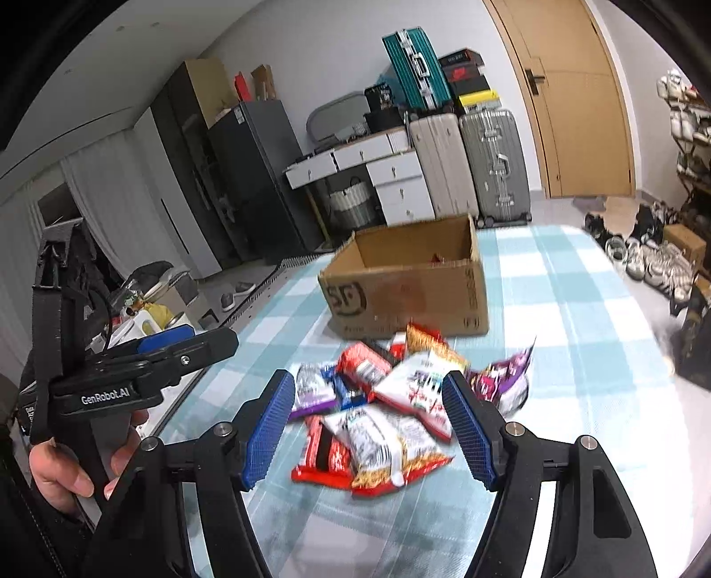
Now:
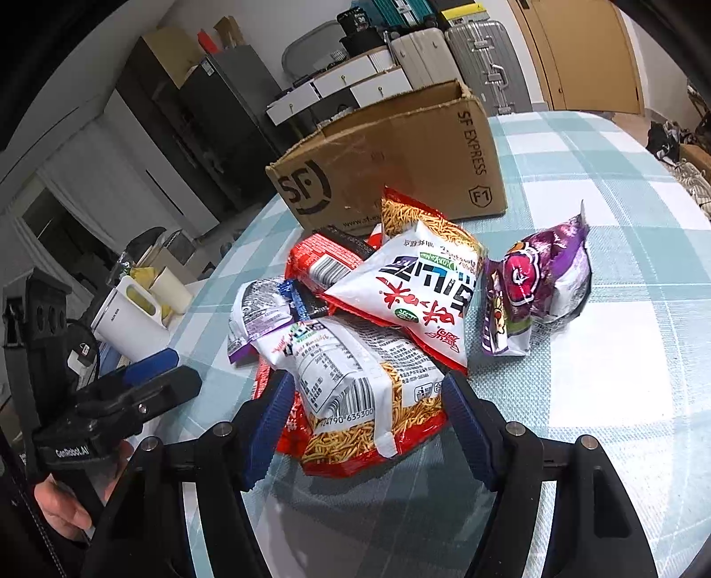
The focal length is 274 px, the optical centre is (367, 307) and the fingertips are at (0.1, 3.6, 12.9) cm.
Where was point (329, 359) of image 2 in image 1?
[368, 433]
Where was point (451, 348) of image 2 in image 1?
[442, 426]
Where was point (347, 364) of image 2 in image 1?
[377, 436]
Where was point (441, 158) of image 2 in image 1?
[449, 297]
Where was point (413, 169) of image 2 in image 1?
[428, 301]
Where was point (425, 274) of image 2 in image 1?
[432, 384]
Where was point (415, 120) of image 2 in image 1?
[436, 272]
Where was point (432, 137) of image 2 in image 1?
[445, 284]
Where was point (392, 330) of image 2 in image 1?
[408, 415]
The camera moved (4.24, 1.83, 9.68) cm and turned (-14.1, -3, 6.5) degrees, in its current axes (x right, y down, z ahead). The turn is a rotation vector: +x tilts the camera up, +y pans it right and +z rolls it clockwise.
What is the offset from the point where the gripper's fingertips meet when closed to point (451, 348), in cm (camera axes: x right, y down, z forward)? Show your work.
In image 1: (442, 426)
Lens distortion: too large to triangulate
Depth ≈ 13.0 cm
Right of the camera = (x − centre x) × depth / focal length = (451 − 367) × 13.0 / 274 = 4.0 cm
Down from the camera = (y − centre y) × depth / focal length = (348 − 307) × 13.0 / 274 = 1.9 cm
Offset = (right, down, depth) − fingertips = (4.0, 1.9, 13.0) − (0.1, 3.6, 12.9) = (3.9, -1.7, 0.1) cm
Between the fingers? maybe
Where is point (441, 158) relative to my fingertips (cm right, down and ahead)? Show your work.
In image 1: (449, 297)
Lens distortion: too large to triangulate
Depth ≈ 17.2 cm
Right of the camera ≈ 5.4 cm
Down from the camera ≈ -10.8 cm
Offset = (right, down, depth) − fingertips = (5.4, -10.8, 17.2) − (0.1, 3.6, 12.9) = (5.3, -14.4, 4.3) cm
Between the fingers? no
